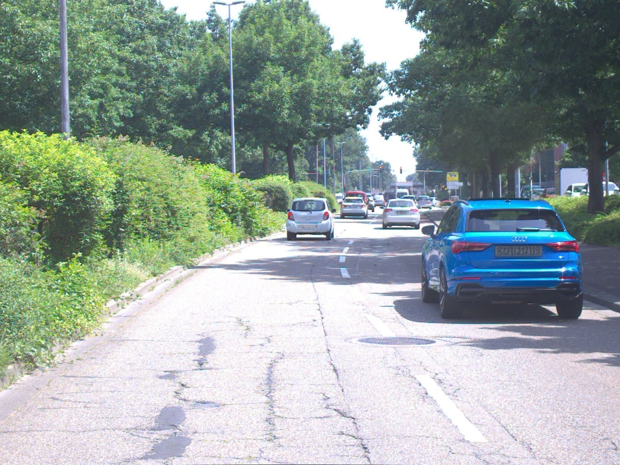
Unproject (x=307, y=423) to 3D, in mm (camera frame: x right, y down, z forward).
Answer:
(-20, 1301, 9110)

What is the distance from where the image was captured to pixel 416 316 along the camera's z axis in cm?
1755

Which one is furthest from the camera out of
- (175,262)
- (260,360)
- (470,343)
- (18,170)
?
(175,262)

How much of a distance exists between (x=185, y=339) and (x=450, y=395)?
462 cm

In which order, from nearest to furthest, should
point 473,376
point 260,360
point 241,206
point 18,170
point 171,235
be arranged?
point 473,376, point 260,360, point 18,170, point 171,235, point 241,206

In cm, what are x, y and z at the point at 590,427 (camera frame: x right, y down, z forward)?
(192, 132, 910)

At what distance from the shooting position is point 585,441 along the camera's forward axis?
337 inches

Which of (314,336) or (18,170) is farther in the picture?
(18,170)

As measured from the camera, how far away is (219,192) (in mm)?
37583

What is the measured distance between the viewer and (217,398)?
1021 centimetres

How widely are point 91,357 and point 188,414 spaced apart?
357 centimetres

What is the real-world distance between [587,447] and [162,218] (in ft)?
67.5

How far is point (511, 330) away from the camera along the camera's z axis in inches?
619

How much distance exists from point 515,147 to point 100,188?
4121cm

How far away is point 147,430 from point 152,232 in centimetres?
1949

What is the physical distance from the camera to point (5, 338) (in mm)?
10913

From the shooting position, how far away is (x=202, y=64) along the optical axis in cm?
7573

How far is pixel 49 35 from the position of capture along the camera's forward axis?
5316 cm

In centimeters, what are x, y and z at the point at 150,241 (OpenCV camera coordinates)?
(-338, 19, 2808)

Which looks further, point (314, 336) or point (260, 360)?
point (314, 336)

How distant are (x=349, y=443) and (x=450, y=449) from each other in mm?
633

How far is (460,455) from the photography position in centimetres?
802

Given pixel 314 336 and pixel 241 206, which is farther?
pixel 241 206
